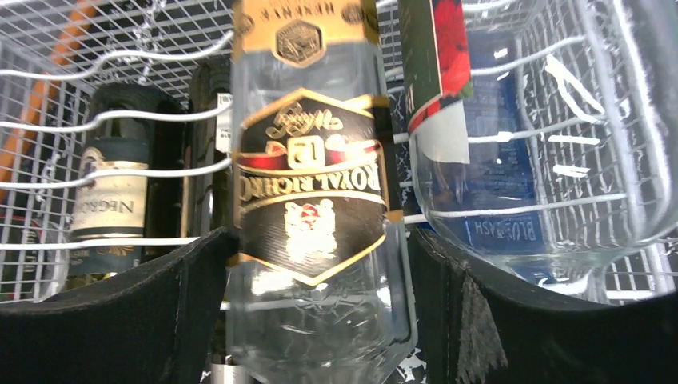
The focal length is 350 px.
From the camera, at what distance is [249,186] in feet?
0.413

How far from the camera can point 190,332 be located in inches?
4.29

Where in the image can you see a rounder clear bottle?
[520, 160]

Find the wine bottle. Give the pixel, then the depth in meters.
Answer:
[312,184], 0.122 meters

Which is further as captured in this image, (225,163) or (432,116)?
(225,163)

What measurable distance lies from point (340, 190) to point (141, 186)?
7.90 inches

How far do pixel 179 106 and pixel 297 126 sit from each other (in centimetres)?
21.7

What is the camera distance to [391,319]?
120mm

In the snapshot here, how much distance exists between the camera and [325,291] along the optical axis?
0.117 metres

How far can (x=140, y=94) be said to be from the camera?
27.9 cm

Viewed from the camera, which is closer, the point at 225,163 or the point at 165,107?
the point at 225,163

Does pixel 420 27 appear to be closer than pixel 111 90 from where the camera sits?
Yes

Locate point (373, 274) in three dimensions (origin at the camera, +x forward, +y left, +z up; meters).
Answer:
(0.120, -0.012, -0.027)

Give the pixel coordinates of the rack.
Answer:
(48,48)

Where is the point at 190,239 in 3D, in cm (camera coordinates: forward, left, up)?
(22.2, 9.6, -2.8)

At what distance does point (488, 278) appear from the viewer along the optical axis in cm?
8.8

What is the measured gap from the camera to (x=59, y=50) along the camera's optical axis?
0.370 m

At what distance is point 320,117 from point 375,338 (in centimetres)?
8.0

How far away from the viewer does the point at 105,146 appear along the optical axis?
0.842 ft

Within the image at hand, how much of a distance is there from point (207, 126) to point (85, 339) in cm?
20.5
